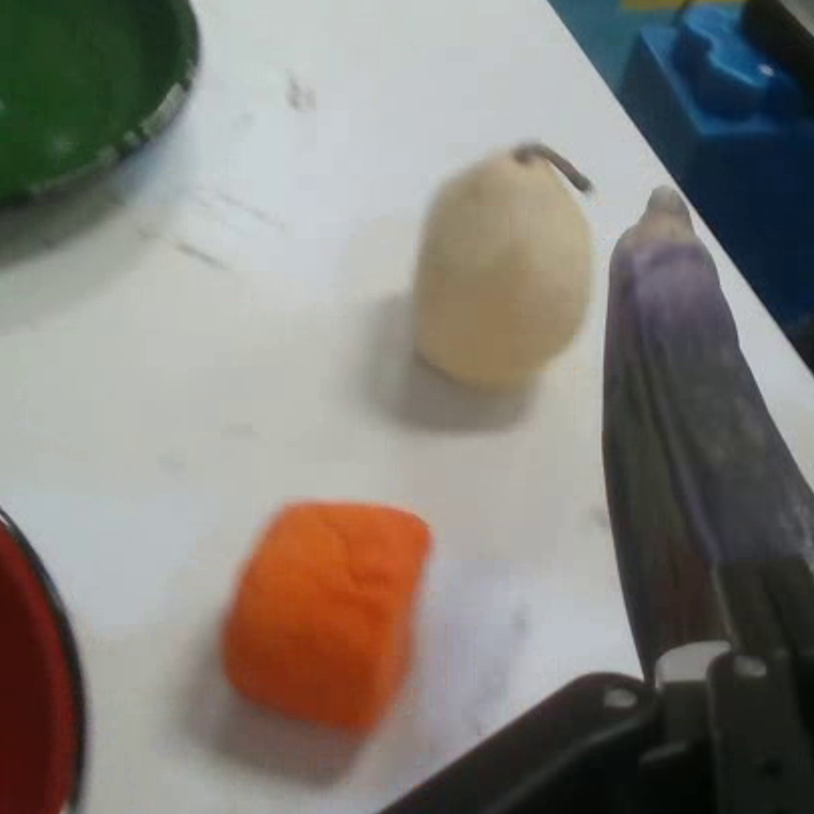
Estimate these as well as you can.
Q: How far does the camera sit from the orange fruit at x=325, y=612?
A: Approximately 32.1 cm.
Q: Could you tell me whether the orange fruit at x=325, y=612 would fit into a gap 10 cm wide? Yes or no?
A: Yes
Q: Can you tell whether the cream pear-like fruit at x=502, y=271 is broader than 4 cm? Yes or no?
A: Yes
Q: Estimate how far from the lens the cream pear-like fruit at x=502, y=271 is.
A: Roughly 39.7 cm from the viewpoint.
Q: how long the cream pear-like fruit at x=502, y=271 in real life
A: About 8.7 cm.
